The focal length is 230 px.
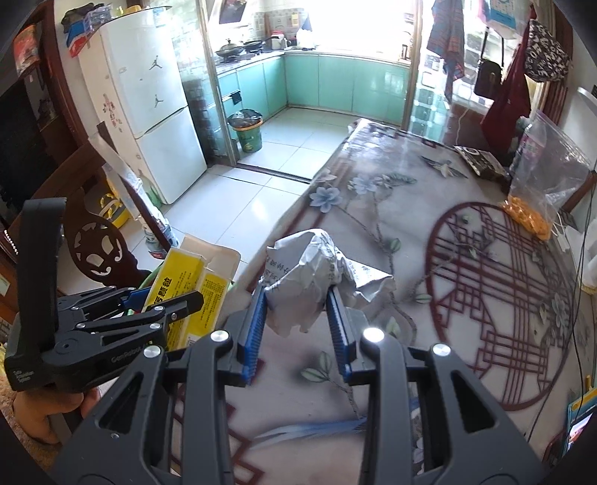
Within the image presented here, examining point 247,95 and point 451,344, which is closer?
point 451,344

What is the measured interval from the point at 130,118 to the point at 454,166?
5.304ft

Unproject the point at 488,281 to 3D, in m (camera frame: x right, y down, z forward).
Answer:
(0.321, 0.080, 0.279)

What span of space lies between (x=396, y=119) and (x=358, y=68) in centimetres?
70.5

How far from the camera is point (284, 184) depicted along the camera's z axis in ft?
5.329

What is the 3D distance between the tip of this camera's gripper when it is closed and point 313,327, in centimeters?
16.3

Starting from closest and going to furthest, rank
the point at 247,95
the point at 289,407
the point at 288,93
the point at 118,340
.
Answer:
the point at 118,340
the point at 289,407
the point at 247,95
the point at 288,93

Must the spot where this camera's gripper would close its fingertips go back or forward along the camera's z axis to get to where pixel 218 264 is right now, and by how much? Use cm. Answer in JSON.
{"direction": "forward", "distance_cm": 9.4}

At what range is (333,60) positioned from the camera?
6.459ft

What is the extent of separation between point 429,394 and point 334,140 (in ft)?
7.176

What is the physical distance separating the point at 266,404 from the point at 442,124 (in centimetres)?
127.7

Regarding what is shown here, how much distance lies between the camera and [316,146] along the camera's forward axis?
6.387ft

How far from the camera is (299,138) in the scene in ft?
6.791

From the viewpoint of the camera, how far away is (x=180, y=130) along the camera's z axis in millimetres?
1394

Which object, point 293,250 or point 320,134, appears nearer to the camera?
point 293,250

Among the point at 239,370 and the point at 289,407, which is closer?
the point at 239,370

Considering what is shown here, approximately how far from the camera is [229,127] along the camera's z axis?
174.6 centimetres

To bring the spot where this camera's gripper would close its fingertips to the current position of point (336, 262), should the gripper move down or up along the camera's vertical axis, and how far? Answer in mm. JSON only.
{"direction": "up", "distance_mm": 21}

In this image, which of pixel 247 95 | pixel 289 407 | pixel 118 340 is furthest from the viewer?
pixel 247 95

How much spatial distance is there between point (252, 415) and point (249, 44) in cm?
280.4

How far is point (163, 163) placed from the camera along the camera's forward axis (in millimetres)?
1381

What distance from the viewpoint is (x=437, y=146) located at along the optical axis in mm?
539

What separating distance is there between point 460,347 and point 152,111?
5.706 feet

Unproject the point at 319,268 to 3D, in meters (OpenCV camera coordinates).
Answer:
(0.011, 0.017, 0.113)

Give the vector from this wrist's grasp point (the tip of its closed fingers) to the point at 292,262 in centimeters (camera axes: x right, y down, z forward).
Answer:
(-0.4, -2.0, 0.1)

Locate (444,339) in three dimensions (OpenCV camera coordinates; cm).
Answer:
(19.7, 14.1, 23.8)

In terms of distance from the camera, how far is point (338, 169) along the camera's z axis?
1.535 ft
